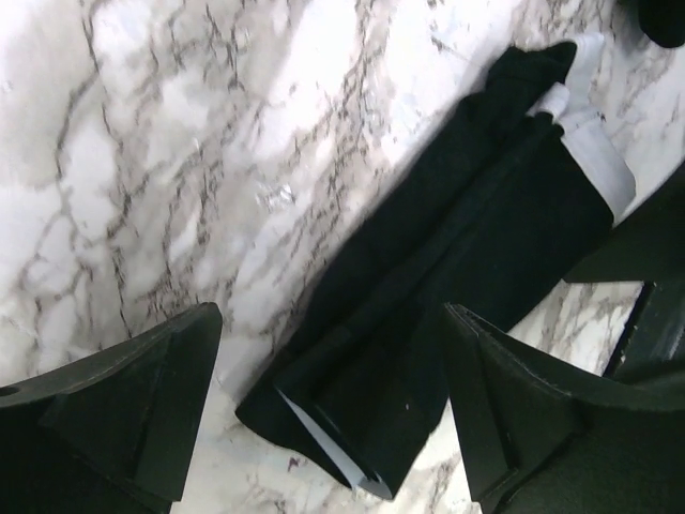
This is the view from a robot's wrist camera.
real distance the spot at (54, 27) to the spot at (279, 168) - 7.7cm
camera-nearest of the spot at (54, 27) and the spot at (534, 361) - the spot at (534, 361)
the spot at (279, 168) distance to camera - 15.7cm
camera-to-spot at (491, 442) distance - 9.7cm
the spot at (108, 276) vs the spot at (247, 360) farther - the spot at (247, 360)
depth of the spot at (541, 99) - 19.2cm
straight-line distance the spot at (247, 360) to the spot at (541, 99) - 17.4cm
